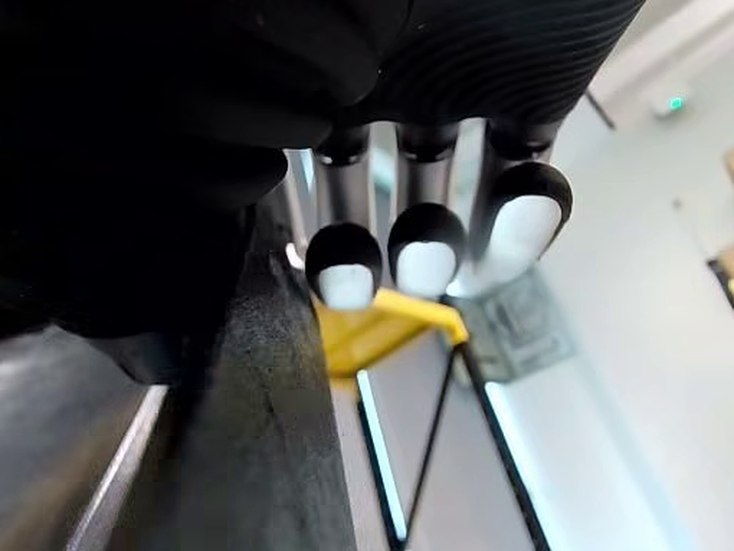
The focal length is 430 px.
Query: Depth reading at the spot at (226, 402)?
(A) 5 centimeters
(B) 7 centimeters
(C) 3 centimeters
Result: (B)
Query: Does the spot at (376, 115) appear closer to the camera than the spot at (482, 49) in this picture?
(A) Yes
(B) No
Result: (B)
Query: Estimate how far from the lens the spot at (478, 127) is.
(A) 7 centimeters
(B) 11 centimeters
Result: (B)
